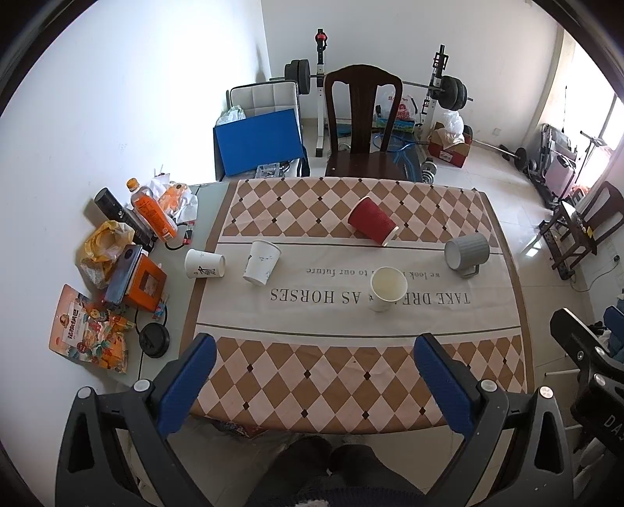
Q1. Measuring horizontal pixel position from the image's left edge, is the small white cup at column 265, row 254 farther from that edge than the orange bottle at column 141, row 197?
A1. yes

Q2. If this photo were rotated a full 360 degrees, would the red ribbed paper cup at column 367, row 217 end up to the right or left of the orange bottle at column 141, row 197?
A2. right

Q3. Splitting the photo down the middle, which half would be safe to throw away if the part of the orange box at column 456, row 155 is needed, right or left?
A3. left

Q4. After turning the image a quarter turn clockwise, would the small white cup at column 265, row 254 sit above or below the red ribbed paper cup at column 367, row 217?
A4. above

